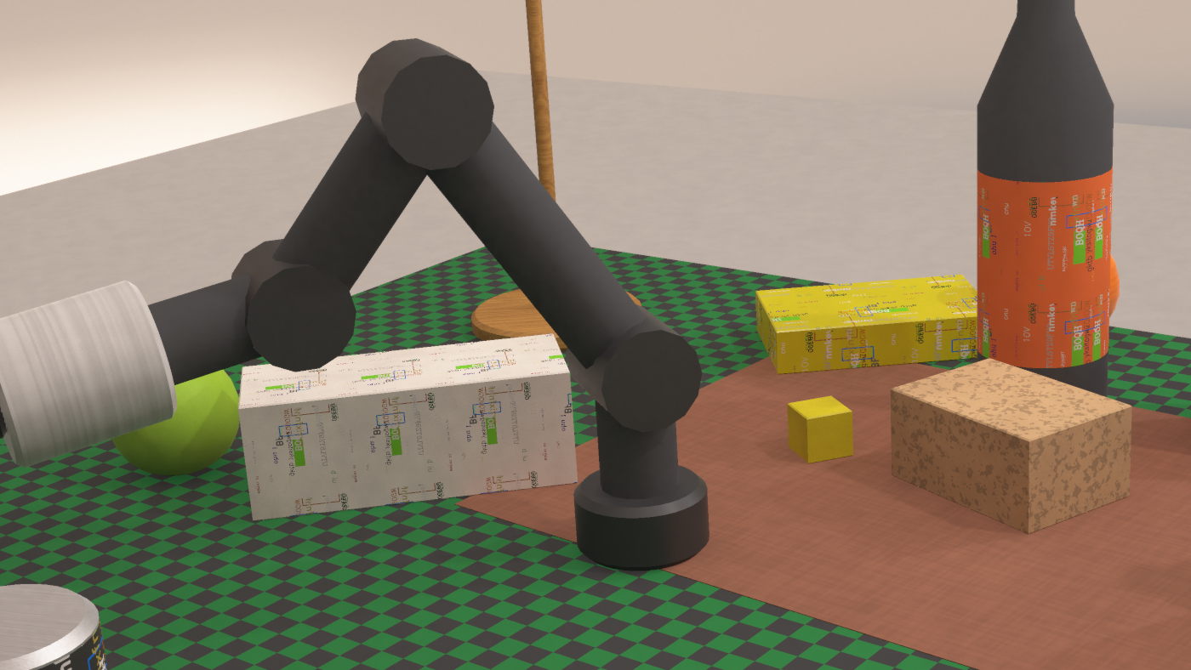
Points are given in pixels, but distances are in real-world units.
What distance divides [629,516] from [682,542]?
3.2 cm

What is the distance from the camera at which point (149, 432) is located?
3.532 feet

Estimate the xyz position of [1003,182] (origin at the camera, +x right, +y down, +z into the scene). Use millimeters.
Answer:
(230, -86, 1056)

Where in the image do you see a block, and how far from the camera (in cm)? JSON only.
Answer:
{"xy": [820, 429], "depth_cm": 106.4}

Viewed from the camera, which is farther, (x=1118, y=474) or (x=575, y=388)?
(x=575, y=388)

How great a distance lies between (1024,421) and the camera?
3.175 ft

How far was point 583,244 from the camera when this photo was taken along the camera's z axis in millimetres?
908

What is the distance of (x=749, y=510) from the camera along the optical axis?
1011 millimetres

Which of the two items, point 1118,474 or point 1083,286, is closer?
point 1118,474

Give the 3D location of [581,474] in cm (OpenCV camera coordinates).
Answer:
(-0.8, 8.0, 107.6)

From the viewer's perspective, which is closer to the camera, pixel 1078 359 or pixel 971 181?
pixel 1078 359

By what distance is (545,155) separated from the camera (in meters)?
1.301

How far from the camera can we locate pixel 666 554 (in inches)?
37.13

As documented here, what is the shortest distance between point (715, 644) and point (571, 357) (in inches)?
6.80

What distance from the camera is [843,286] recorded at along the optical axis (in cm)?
128.9

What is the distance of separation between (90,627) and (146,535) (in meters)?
0.353

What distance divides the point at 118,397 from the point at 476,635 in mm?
202

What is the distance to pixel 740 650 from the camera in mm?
862
